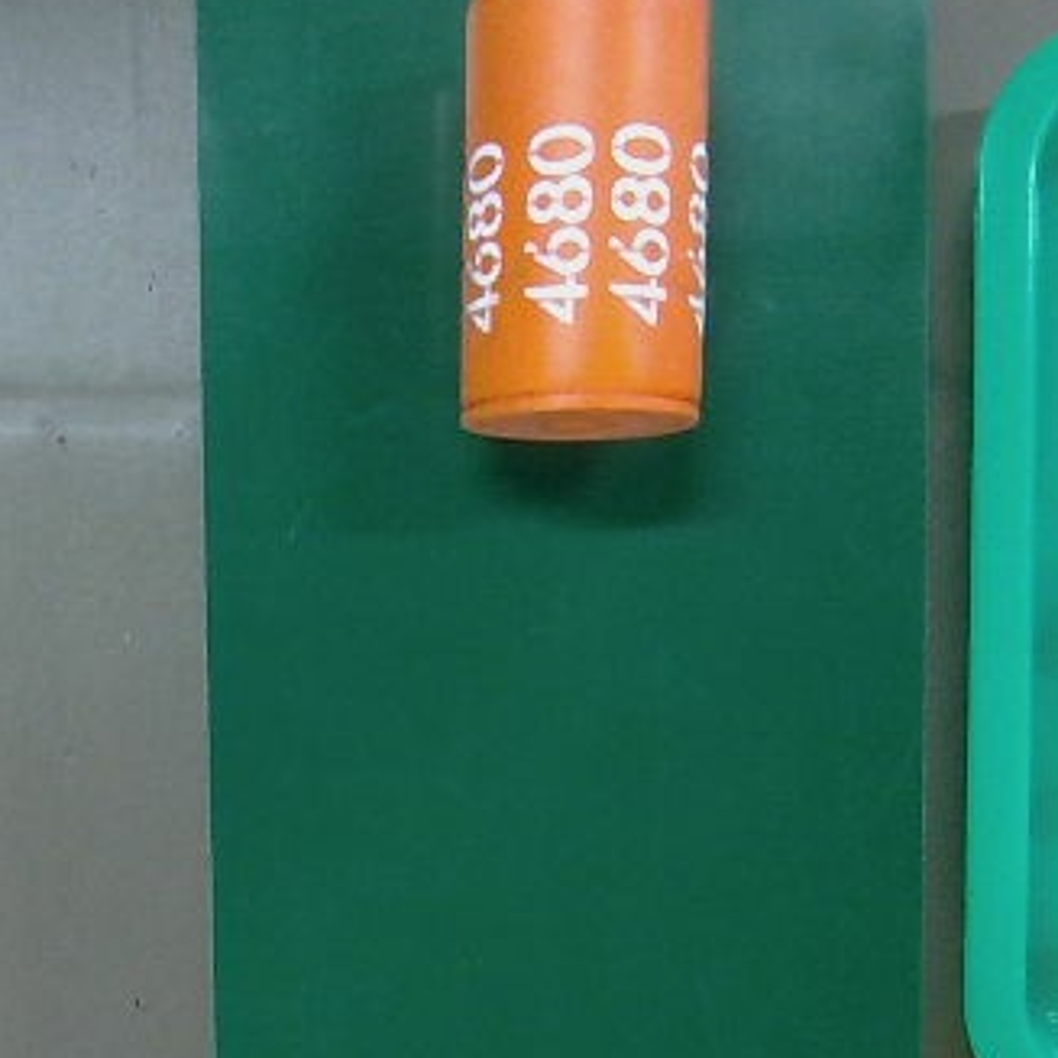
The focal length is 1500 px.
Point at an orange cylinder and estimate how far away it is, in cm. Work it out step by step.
Position in the image: (584, 43)
Edge pixels: (464, 195), (706, 195)
Size in the image = 706 − 464 = 242 px
Real size ≈ 4.6 cm
Distance = focal length × real size ÷ size in the image = 1500 × 4.6 ÷ 242 = 28.5 cm
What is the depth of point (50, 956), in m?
0.393
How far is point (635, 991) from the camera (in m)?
0.315
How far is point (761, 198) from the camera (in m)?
0.304
